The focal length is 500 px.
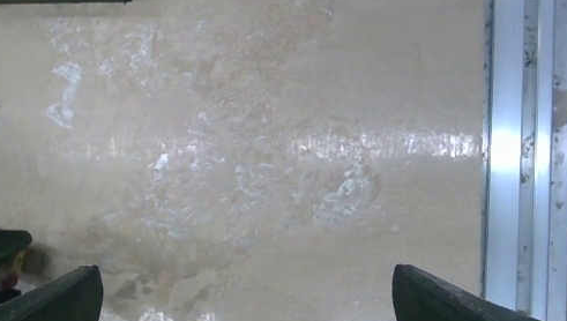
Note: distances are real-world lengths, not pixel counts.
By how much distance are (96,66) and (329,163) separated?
0.742 feet

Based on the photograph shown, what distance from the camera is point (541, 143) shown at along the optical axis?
0.36 meters

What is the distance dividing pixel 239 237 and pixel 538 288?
0.709 ft

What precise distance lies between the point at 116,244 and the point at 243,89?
17.4 cm

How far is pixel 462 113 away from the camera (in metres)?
0.36

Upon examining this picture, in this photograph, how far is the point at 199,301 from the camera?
0.41 metres

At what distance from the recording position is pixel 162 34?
0.42 metres

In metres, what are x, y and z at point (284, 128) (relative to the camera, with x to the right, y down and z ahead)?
(0.000, -0.025, 0.393)

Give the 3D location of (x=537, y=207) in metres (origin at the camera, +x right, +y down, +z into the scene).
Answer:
(0.177, 0.032, 0.364)

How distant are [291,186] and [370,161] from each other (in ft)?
0.21

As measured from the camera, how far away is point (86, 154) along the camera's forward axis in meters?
0.44

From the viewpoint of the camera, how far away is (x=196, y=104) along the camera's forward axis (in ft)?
1.35

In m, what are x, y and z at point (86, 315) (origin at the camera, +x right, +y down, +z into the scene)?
(-0.051, 0.040, 0.128)

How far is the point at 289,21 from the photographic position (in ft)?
1.29

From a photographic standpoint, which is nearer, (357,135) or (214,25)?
(357,135)

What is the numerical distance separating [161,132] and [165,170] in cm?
3.3

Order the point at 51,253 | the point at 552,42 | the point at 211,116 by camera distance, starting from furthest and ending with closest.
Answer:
the point at 51,253
the point at 211,116
the point at 552,42

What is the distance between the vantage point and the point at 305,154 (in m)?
0.39

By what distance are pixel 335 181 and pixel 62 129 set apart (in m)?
0.25

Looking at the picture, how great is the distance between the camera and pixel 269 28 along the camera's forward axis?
1.300 feet

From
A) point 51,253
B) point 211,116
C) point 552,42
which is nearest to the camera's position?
point 552,42

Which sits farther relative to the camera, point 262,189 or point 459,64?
point 262,189

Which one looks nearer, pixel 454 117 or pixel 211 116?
pixel 454 117
